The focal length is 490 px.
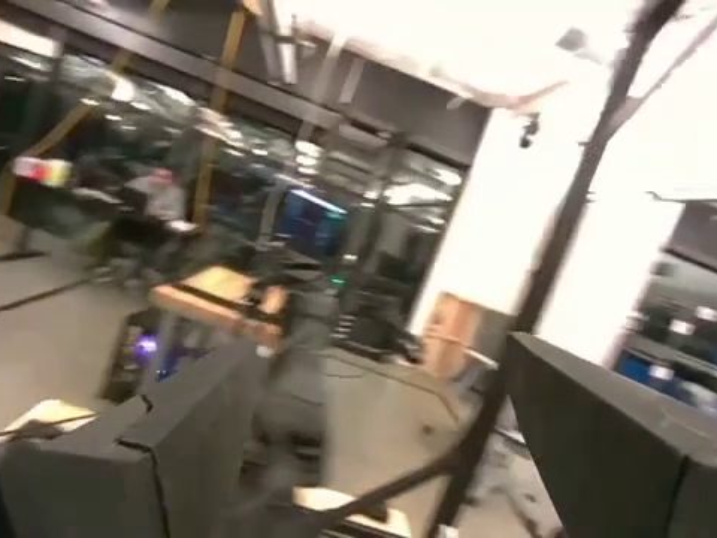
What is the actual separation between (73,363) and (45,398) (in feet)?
1.298

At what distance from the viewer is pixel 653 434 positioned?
0.213 ft

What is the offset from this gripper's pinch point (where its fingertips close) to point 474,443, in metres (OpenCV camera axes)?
(0.190, 0.276, 0.716)

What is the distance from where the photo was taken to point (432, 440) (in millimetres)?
3629

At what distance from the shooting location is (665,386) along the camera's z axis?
451.2 centimetres

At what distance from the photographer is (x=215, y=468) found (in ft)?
0.258

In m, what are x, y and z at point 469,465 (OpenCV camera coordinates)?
(0.189, 0.336, 0.828)

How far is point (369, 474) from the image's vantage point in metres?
2.775

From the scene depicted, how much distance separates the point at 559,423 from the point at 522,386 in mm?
14

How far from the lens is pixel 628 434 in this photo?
2.72 inches

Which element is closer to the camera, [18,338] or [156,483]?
[156,483]

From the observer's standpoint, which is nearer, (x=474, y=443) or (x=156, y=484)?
(x=156, y=484)

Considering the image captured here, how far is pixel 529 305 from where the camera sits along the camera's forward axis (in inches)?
32.06

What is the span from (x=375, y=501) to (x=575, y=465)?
0.846 m

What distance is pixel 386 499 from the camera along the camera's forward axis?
0.837 m

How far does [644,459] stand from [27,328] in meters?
3.358

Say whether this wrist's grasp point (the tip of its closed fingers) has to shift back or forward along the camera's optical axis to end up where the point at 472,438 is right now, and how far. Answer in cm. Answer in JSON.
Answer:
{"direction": "forward", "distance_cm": 71.7}

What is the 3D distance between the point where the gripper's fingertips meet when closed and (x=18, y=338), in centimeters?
315.6

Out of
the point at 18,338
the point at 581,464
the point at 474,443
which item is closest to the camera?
the point at 581,464

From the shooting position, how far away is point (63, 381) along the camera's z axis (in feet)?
7.783

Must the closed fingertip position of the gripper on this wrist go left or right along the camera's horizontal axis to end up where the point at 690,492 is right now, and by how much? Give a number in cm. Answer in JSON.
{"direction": "right", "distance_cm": 3.4}

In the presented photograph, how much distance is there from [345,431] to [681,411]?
131.02 inches

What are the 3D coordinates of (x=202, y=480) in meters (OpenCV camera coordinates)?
(-0.024, 0.033, 0.074)

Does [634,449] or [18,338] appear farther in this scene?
[18,338]

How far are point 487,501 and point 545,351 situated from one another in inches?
132.78

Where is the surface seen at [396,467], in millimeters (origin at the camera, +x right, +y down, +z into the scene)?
(232, 1225, 2983)

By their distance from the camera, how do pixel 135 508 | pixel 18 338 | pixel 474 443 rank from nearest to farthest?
pixel 135 508
pixel 474 443
pixel 18 338
